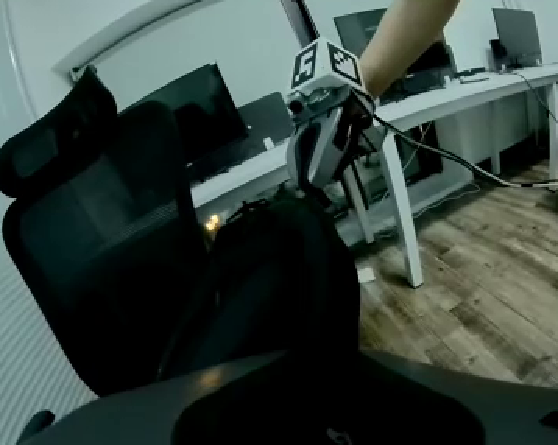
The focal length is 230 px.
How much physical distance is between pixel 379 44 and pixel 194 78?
0.990 meters

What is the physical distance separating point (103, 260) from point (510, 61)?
2.605 meters

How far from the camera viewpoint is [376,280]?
1.211 metres

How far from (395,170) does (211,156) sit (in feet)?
3.016

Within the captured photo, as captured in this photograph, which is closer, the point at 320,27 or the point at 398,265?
the point at 398,265

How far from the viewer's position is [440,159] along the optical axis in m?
1.818

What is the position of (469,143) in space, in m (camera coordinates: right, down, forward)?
(1.507, -0.670, 1.486)

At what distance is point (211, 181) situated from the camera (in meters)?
1.116

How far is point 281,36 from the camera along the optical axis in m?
1.337

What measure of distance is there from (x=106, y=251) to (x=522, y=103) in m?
3.059

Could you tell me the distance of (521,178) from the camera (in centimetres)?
126.2

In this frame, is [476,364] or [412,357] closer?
[476,364]

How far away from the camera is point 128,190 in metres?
0.442

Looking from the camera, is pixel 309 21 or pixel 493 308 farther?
pixel 309 21

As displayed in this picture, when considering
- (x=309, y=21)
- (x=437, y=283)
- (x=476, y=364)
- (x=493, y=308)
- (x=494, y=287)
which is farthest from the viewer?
(x=309, y=21)

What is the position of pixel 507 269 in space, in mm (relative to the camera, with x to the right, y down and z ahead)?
(1075, 218, 795)

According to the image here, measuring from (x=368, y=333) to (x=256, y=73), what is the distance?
161.9 centimetres

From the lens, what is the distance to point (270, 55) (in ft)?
4.477

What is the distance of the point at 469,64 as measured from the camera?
1.324 metres

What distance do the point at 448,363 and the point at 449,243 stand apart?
29.80 inches

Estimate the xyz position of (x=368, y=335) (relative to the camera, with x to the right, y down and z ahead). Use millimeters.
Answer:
(395, 515, 945)

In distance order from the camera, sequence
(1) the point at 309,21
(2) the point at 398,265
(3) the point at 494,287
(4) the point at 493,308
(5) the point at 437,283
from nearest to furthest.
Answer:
(4) the point at 493,308
(3) the point at 494,287
(5) the point at 437,283
(2) the point at 398,265
(1) the point at 309,21

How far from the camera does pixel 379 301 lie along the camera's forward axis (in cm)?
108.2
